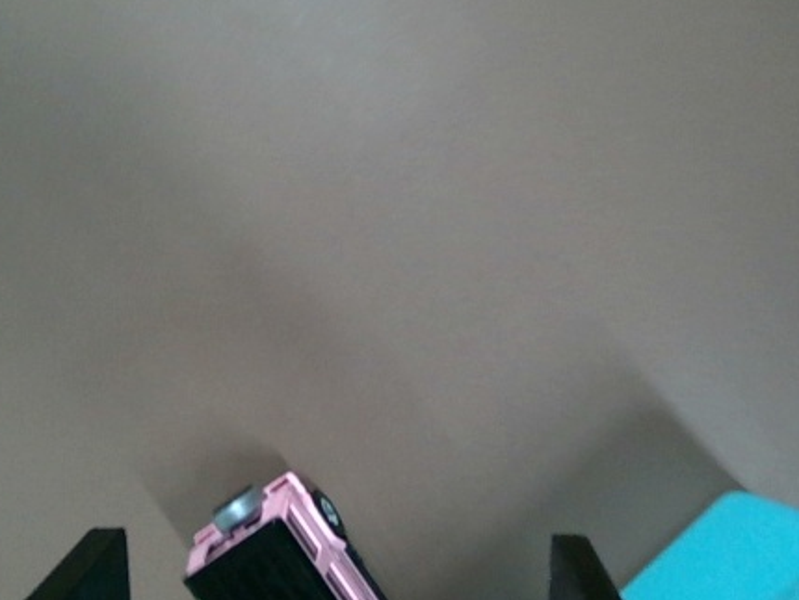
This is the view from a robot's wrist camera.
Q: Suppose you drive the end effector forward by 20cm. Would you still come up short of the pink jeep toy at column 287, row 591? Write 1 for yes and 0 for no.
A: 0
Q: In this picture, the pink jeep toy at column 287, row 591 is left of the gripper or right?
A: Left
